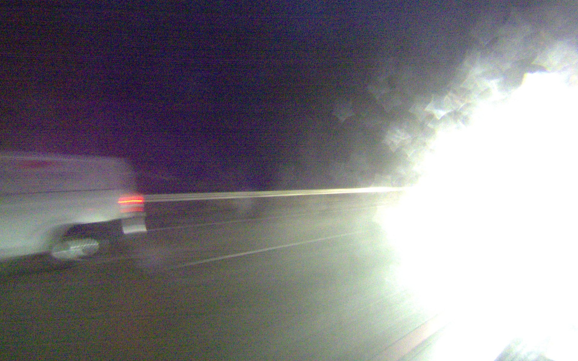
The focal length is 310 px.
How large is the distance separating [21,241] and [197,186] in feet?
51.5

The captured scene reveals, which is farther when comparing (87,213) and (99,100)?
(99,100)

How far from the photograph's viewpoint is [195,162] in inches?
897

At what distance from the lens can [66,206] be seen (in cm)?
489

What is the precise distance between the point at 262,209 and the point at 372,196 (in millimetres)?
11472

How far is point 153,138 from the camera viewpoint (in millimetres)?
25032

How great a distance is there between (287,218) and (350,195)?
12.6 meters

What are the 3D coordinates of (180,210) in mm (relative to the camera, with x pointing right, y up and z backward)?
(-4633, -1224, -12986)

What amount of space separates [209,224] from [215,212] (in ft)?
14.3

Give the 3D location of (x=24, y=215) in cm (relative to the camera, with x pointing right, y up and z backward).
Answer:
(-398, -51, -454)

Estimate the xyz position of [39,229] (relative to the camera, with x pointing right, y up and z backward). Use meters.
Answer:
(-3.85, -0.74, -4.68)

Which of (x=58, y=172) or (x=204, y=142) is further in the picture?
(x=204, y=142)

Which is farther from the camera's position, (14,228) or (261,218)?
(261,218)

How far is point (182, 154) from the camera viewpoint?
28.9 meters

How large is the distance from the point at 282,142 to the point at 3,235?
24566mm

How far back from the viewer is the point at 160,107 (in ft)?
81.1

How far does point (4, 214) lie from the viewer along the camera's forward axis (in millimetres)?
4376

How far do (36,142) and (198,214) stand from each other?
29.6ft

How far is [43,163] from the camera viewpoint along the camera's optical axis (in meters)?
4.80

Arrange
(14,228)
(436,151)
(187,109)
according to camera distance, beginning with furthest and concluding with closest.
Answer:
(436,151) → (187,109) → (14,228)

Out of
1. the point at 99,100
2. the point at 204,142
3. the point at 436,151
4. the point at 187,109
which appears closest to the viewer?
the point at 99,100

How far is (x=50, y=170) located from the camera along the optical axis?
4.83 metres

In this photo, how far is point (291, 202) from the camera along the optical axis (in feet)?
56.6
